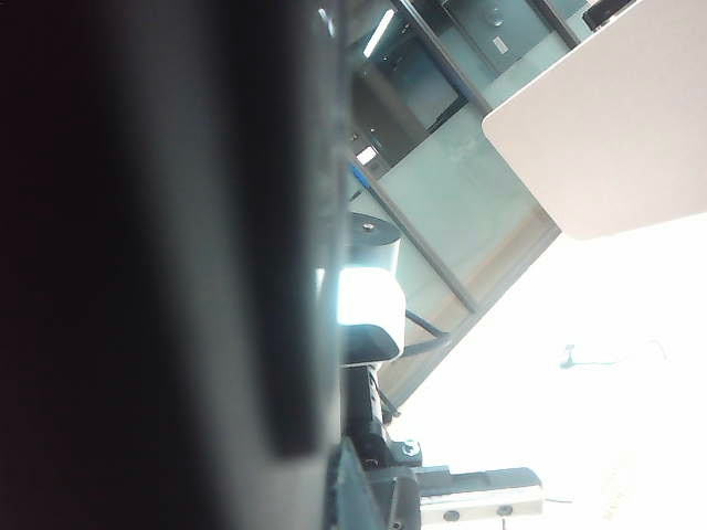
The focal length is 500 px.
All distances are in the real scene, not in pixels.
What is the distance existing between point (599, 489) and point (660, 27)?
1.827 ft

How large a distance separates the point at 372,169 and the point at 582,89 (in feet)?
8.449

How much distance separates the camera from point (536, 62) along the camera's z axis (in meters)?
3.369

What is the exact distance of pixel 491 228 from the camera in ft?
11.032

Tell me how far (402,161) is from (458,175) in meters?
0.390

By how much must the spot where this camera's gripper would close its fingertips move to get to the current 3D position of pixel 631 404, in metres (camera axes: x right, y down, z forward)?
(0.318, 0.124, 0.480)

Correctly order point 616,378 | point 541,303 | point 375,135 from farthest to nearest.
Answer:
1. point 375,135
2. point 541,303
3. point 616,378

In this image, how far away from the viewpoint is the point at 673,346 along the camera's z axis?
0.608 m

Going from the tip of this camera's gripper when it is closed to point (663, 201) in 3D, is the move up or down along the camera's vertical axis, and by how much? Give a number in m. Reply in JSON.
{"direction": "up", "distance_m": 0.138}

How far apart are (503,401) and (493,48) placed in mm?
3125

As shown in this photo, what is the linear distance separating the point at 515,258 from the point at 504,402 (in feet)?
8.938

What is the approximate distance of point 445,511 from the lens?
21.4cm

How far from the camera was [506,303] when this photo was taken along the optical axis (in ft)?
3.568

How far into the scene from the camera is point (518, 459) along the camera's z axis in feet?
2.088

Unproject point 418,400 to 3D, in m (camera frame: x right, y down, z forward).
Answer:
(0.116, 0.273, 1.001)

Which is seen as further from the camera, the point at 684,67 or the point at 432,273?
the point at 432,273

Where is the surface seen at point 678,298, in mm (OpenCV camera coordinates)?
(427, 47, 676)

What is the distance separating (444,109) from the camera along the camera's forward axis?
3.338 m

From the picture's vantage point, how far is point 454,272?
3.336m

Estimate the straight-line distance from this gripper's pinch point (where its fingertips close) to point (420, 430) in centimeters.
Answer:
83.8

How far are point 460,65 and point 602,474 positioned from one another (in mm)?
3230

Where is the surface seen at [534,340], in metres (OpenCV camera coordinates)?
(0.299, 0.133, 0.865)

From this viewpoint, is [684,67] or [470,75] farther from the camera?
[470,75]

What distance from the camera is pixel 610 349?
69.3 cm

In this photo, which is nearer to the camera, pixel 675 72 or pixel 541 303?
pixel 675 72

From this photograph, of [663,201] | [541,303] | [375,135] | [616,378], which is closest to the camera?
[616,378]
